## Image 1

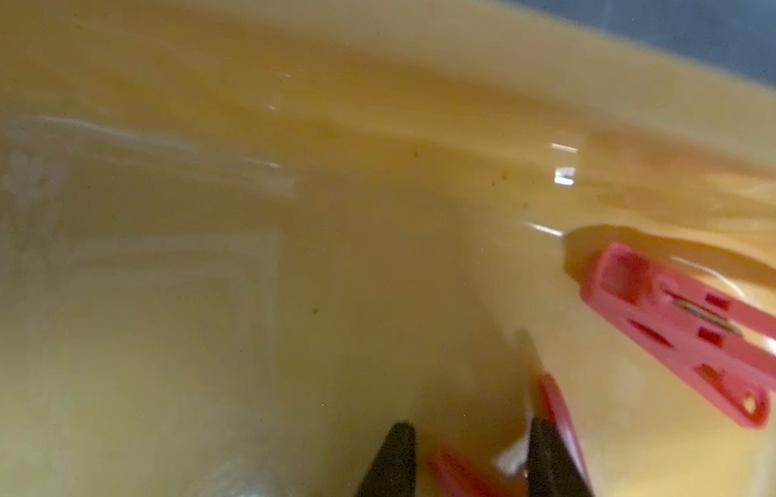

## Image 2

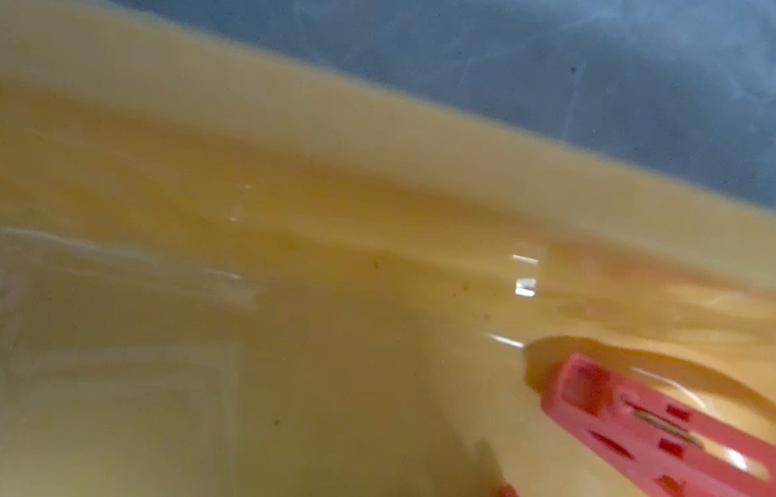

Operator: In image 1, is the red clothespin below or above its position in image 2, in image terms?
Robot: above
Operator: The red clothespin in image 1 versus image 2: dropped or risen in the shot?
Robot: risen
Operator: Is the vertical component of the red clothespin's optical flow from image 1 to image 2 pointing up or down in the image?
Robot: down
